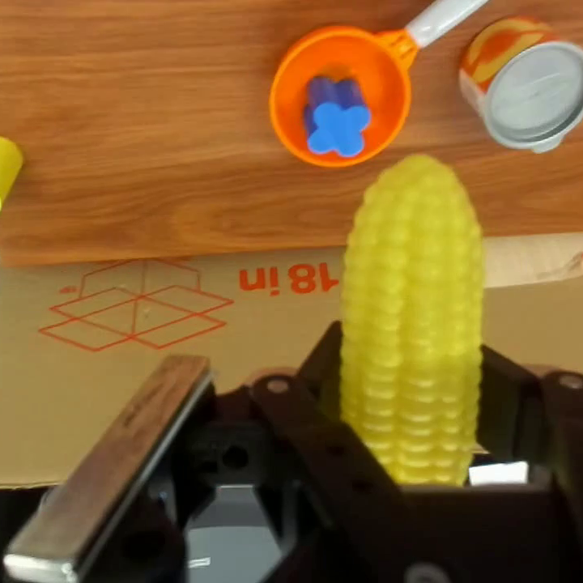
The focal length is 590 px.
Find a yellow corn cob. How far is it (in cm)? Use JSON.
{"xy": [411, 286], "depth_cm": 13.5}
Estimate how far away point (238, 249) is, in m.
0.472
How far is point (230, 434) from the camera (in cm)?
11.9
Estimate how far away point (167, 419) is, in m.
0.113
